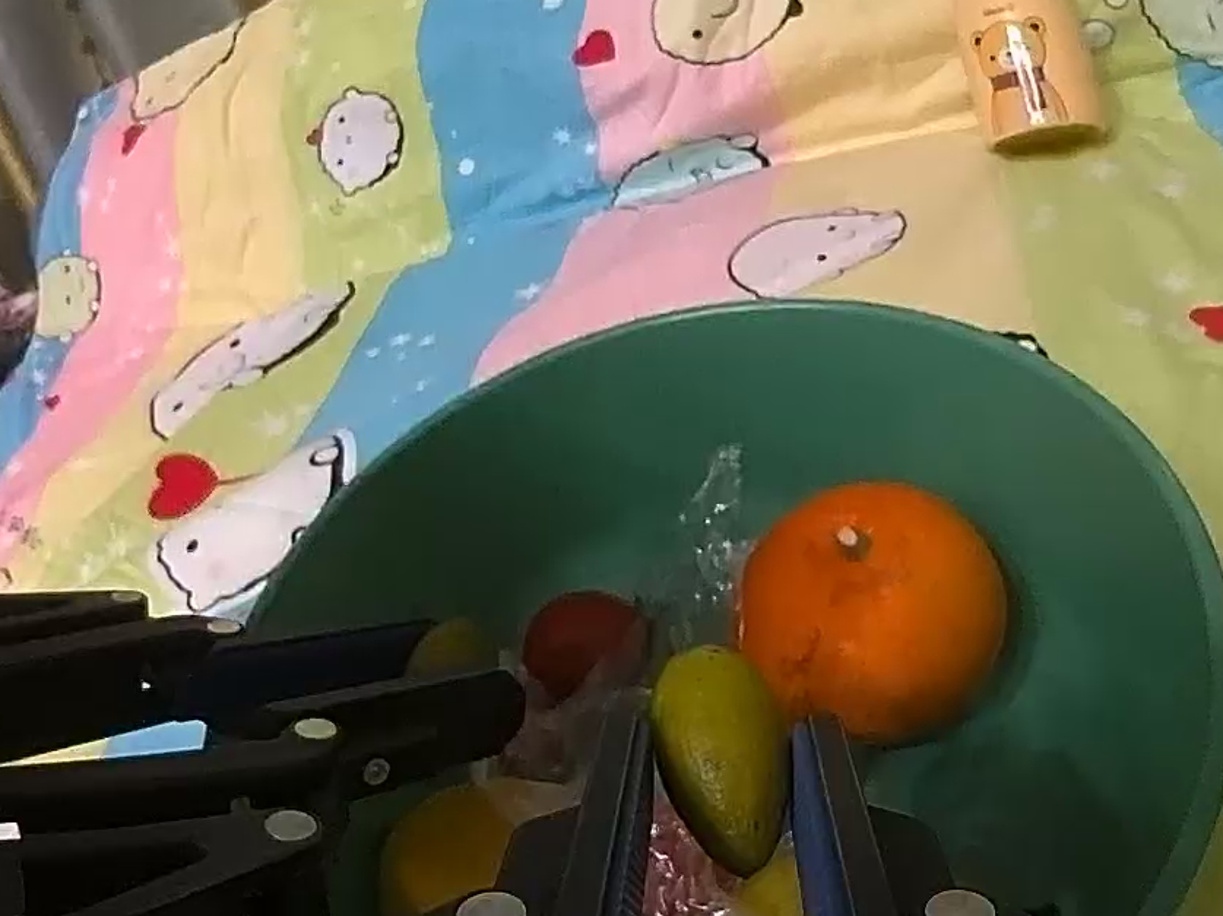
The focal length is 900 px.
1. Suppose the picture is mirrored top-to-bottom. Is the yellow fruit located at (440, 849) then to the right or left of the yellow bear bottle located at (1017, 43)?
Left
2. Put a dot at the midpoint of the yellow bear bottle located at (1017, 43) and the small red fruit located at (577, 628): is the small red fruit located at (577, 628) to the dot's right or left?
Left
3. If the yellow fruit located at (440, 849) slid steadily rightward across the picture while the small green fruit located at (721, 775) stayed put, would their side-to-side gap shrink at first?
Yes
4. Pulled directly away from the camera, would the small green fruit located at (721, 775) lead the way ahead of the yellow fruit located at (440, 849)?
No
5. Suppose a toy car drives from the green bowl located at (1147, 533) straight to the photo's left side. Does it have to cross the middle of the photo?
Yes
